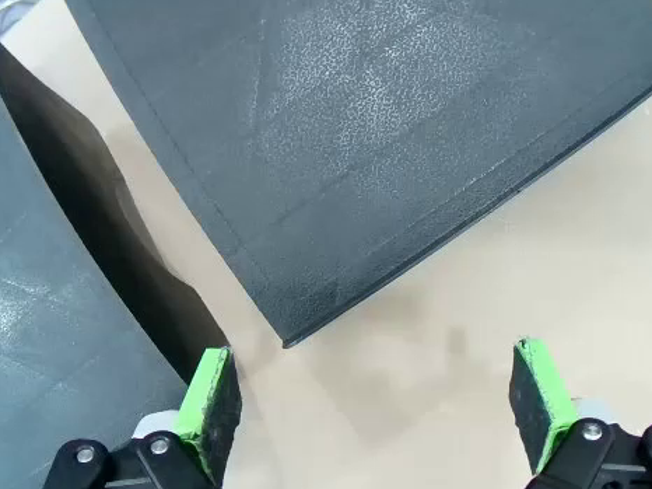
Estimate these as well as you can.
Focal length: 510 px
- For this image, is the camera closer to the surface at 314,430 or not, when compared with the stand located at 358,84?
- nope
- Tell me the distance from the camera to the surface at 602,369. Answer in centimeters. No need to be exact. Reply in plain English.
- Depth: 22 cm.
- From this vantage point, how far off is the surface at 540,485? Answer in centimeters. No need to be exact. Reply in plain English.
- 8 cm, roughly.
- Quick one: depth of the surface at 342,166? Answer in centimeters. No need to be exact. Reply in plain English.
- It's about 19 cm away.
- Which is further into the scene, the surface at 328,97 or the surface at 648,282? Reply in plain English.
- The surface at 648,282 is more distant.
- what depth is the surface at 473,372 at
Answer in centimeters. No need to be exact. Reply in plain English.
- Maybe 24 cm.
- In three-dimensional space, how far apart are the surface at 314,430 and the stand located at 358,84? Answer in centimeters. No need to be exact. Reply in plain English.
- ~17 cm
